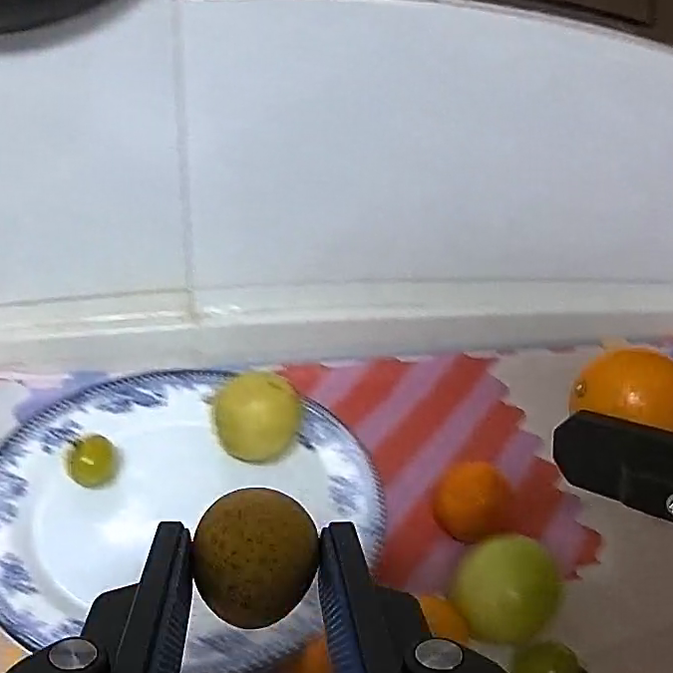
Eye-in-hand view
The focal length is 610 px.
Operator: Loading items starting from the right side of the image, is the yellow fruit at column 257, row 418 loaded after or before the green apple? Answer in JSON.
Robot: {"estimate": "after"}
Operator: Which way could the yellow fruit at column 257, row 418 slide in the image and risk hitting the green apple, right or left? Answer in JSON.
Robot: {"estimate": "right"}
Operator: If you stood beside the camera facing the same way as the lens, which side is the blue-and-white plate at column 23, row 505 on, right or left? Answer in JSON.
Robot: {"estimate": "left"}
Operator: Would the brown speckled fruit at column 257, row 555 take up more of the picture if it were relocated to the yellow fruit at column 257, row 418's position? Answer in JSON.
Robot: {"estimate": "no"}
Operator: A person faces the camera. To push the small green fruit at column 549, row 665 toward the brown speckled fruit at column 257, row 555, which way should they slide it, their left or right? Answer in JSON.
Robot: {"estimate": "right"}
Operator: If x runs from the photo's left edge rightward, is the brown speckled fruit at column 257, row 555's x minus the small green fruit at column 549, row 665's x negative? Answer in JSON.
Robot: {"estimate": "yes"}
